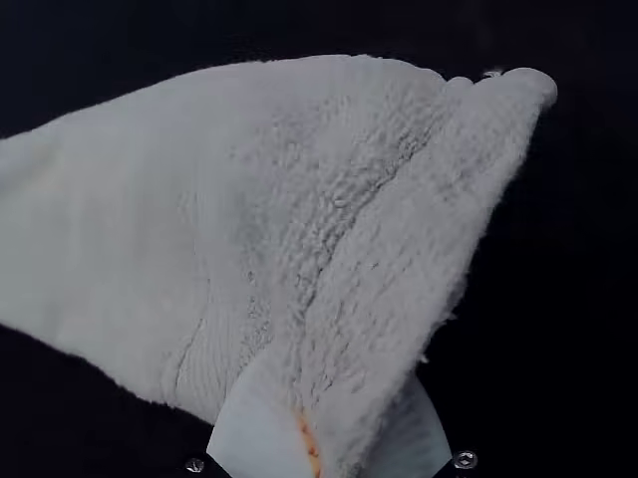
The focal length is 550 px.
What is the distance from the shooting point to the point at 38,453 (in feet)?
0.826

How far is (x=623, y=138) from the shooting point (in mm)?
166

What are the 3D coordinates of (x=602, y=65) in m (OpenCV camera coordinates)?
(0.107, -0.072, 0.175)

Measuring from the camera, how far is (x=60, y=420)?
24.8 centimetres

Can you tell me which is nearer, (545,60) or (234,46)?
(545,60)

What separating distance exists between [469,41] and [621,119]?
0.072m

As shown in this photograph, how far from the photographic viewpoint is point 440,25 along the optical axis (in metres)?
0.211

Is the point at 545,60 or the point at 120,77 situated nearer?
the point at 545,60

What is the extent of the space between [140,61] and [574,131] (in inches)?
9.78

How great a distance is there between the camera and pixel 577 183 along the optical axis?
171 mm

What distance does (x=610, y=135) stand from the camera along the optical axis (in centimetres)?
16.9

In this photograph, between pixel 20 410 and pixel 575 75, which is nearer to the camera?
pixel 575 75

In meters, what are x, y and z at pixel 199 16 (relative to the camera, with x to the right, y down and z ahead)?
(-0.073, -0.136, 0.284)

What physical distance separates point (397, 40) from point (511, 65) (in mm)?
53

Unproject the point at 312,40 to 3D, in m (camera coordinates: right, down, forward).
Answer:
(-0.007, -0.098, 0.239)

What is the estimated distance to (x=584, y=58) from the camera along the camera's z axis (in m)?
0.179

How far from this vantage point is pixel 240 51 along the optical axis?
25.9 cm

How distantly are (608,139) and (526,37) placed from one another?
0.184 ft

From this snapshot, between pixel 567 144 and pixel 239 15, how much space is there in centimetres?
18.4

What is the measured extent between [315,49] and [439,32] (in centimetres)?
5.8

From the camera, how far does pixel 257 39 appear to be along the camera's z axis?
10.07 inches
